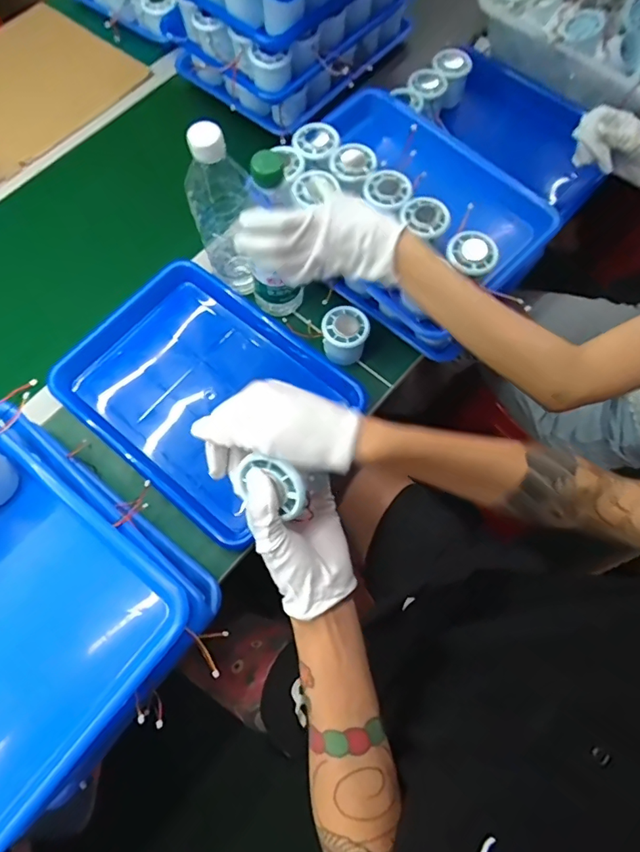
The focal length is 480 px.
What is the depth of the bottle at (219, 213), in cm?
56.5
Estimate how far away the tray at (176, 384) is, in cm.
60.7
